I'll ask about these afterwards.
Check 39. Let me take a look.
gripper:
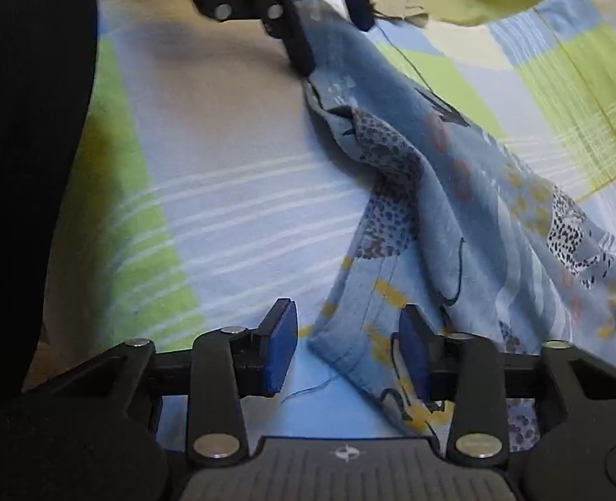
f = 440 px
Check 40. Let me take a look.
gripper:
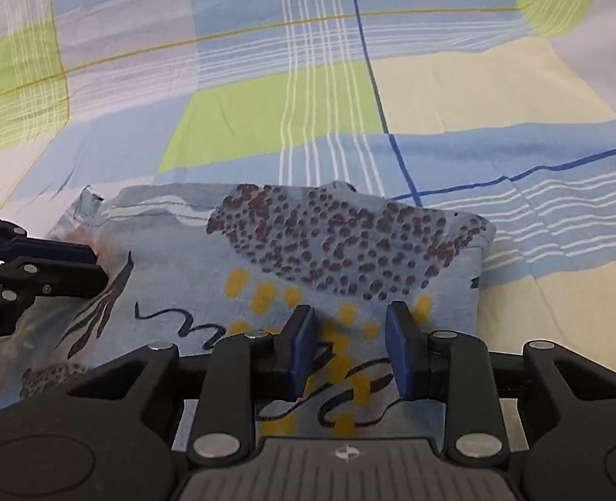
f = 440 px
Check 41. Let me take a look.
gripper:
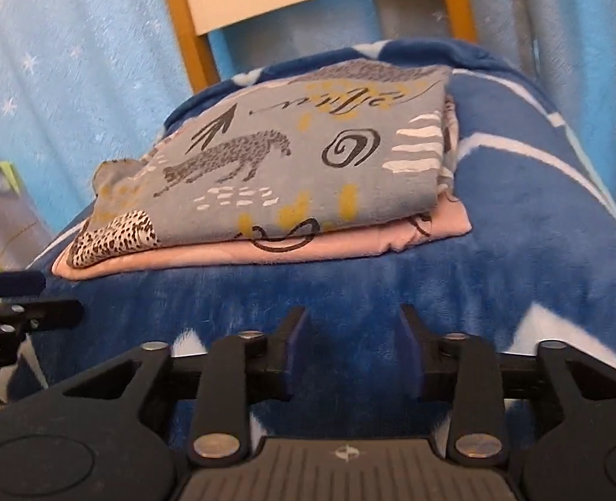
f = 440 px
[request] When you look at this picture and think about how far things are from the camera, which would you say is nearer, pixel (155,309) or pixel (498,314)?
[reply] Pixel (498,314)
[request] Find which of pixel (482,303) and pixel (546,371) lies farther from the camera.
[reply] Pixel (482,303)
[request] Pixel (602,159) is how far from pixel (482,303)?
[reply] ~40.2 cm
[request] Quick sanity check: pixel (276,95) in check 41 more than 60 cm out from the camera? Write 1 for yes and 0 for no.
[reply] 0
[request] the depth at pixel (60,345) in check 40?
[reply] ~16.3 cm
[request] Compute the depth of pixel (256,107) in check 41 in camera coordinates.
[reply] ~27.9 cm
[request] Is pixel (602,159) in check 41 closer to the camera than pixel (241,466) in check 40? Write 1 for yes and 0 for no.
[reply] 0
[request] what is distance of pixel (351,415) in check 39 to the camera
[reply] ~16.0 cm
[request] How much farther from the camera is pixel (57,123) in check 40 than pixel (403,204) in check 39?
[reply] 23.1 cm
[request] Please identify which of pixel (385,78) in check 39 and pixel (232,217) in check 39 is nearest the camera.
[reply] Pixel (232,217) in check 39
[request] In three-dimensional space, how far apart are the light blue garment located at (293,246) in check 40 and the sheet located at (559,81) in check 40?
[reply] ~27.6 cm
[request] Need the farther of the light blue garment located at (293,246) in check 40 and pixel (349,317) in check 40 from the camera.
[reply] The light blue garment located at (293,246) in check 40
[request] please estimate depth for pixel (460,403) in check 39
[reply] ~6.9 cm
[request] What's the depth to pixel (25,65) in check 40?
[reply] ~42.9 cm
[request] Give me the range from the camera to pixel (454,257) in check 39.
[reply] ~18.9 cm
